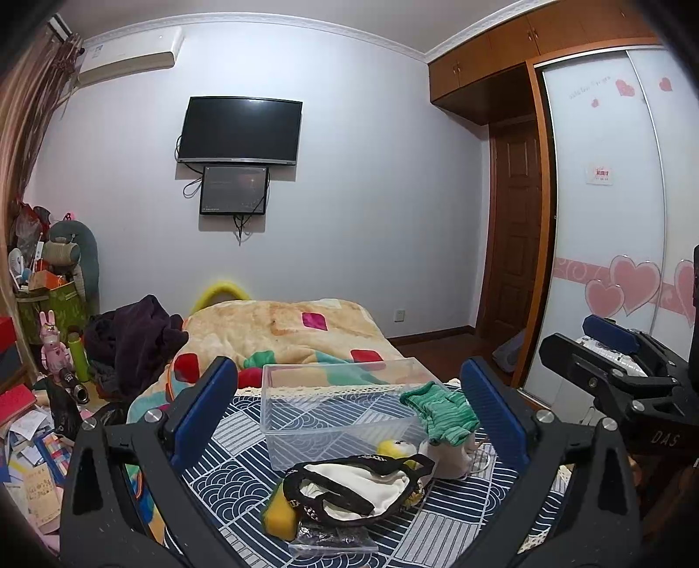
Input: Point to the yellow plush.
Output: [393, 448]
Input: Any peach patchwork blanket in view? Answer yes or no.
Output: Yes
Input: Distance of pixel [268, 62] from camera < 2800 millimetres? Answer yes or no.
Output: Yes
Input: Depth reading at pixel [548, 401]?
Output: About 1066 millimetres.
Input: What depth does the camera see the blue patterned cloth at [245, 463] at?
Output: Maybe 257 millimetres.
